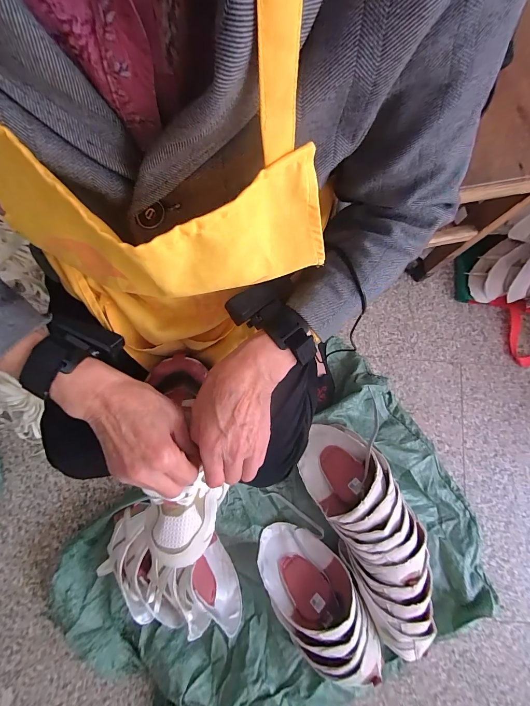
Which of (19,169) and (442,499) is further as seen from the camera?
(442,499)

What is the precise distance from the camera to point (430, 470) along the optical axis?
26.21 inches

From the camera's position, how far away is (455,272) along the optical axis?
0.75 meters

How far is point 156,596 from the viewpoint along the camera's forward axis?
22.20 inches

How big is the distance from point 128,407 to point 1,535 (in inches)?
26.16

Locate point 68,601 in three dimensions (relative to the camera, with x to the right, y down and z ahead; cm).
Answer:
(-38.9, 49.0, 59.7)

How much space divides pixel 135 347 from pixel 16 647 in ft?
2.40

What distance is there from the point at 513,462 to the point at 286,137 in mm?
855

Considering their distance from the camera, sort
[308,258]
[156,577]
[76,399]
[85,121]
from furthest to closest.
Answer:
[156,577] → [76,399] → [308,258] → [85,121]

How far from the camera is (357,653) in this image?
0.53m

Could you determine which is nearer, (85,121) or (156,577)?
(85,121)

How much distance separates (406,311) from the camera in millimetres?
753

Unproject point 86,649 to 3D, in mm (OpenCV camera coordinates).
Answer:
(-342, 568, 579)

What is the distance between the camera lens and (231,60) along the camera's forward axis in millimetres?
124

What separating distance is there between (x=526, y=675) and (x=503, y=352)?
2.183 ft

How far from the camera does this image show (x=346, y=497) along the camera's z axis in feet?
2.02

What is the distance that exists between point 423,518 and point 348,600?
233 millimetres

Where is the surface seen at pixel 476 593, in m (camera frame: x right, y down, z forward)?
(0.426, 0.484, 0.608)

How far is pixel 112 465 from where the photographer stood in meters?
0.27

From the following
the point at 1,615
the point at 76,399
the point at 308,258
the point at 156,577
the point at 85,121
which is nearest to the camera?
the point at 85,121

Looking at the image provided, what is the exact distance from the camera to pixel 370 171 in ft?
0.75

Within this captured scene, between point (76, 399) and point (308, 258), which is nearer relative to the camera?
point (308, 258)

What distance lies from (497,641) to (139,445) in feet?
2.81
